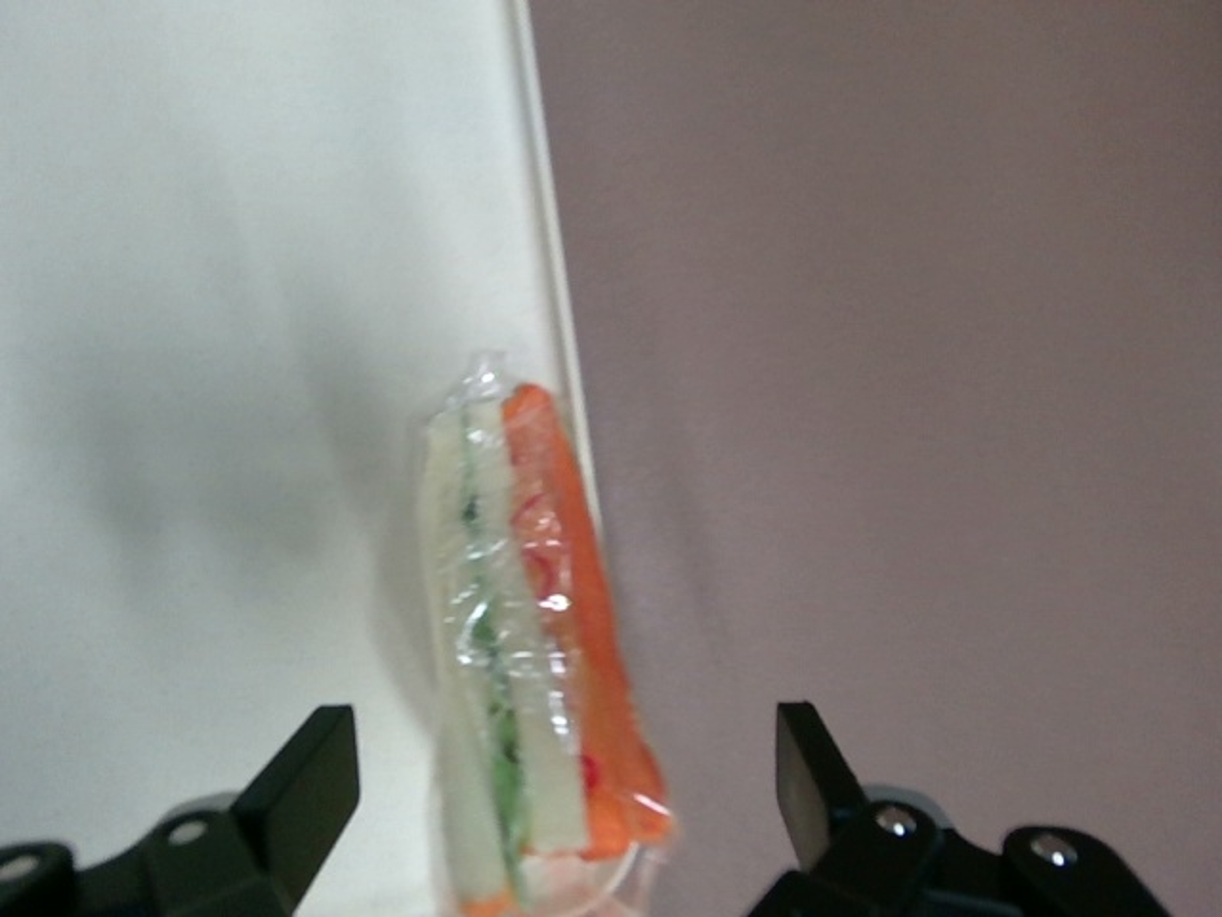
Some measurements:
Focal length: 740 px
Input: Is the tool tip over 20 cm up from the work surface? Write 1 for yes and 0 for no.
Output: 0
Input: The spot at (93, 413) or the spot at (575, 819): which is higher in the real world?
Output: It's the spot at (575, 819).
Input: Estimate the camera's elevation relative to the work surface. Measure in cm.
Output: The camera is at 25.8 cm.
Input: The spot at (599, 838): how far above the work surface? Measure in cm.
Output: It's 10.4 cm up.
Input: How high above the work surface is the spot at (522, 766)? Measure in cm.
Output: Its height is 9.6 cm.
